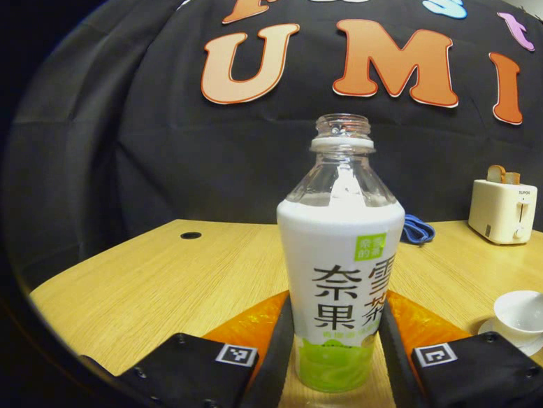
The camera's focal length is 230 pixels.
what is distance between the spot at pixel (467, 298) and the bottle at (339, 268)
0.247 metres

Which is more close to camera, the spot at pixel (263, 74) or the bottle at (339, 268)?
The bottle at (339, 268)

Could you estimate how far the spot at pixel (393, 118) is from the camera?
0.450 metres

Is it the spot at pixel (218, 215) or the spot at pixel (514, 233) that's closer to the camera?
The spot at pixel (514, 233)

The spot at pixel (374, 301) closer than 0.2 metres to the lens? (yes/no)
Yes

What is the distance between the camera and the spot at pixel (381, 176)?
0.512 metres

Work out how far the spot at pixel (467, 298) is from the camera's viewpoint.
0.172 metres

